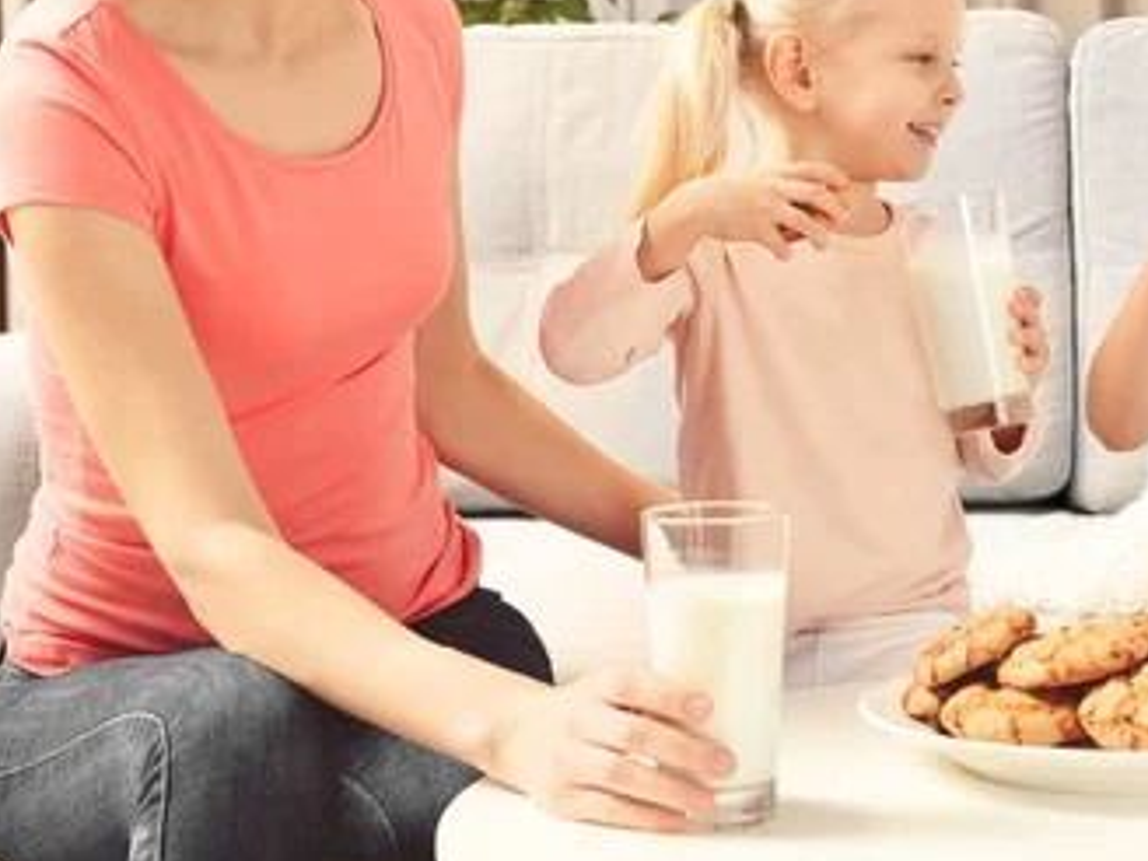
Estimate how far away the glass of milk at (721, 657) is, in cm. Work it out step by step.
Opposite edges: (715, 502), (715, 827)
True size ≈ 15.7 cm
Apparent size = 827 − 502 = 325 px
Focal length ≈ 2550 px
Distance from the camera = focal length × true size / apparent size = 2550 × 15.7 / 325 = 123.2 cm
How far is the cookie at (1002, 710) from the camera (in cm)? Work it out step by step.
Opposite edges: (939, 715), (1083, 732)
True size ≈ 7.4 cm
Apparent size = √((1083 − 939)² + (732 − 715)²) = 145 px
Distance from the camera = focal length × true size / apparent size = 2550 × 7.4 / 145 = 130.1 cm
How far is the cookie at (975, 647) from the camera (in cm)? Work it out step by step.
Opposite edges: (916, 683), (1031, 611)
True size ≈ 7.2 cm
Apparent size = √((1031 − 916)² + (683 − 611)²) = 136 px
Distance from the camera = focal length × true size / apparent size = 2550 × 7.2 / 136 = 135.0 cm
